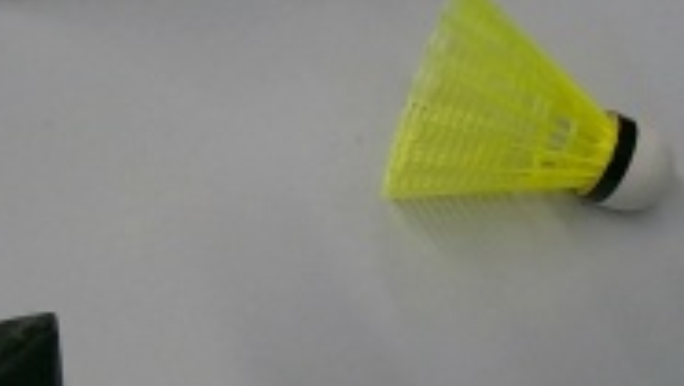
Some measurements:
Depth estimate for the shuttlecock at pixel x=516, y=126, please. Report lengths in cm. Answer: 22.0
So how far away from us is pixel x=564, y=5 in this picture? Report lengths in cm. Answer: 29.0
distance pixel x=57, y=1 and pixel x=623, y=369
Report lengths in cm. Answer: 23.4
